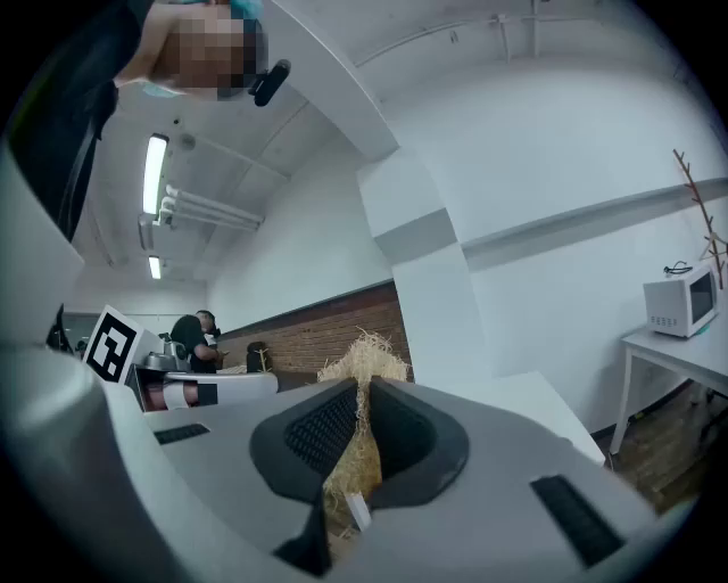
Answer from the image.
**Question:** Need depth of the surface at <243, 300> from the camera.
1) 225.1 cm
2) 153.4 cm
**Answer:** 1

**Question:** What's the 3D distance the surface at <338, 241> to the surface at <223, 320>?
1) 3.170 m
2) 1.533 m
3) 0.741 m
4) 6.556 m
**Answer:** 1

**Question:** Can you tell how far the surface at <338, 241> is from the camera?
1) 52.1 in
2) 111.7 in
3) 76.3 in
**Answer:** 1

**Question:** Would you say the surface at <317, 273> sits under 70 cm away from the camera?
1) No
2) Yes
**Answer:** 1

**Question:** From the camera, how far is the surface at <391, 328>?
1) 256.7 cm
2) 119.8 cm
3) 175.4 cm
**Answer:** 2

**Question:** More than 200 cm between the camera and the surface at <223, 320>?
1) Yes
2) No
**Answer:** 1

